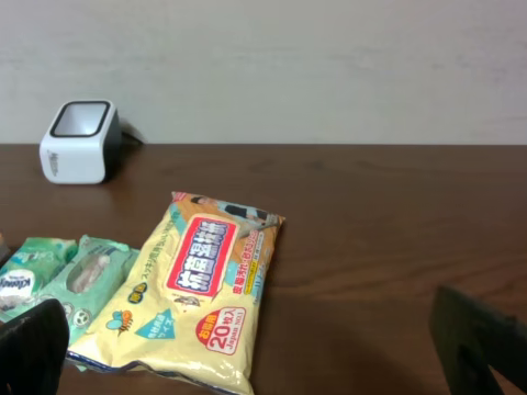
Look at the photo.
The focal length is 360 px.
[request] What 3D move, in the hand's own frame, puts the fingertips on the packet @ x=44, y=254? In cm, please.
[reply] left 17.9; down 11.0; forward 19.7
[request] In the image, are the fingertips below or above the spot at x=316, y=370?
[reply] above
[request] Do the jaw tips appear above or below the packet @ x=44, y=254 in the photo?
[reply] below
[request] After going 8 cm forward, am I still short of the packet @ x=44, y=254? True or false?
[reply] true
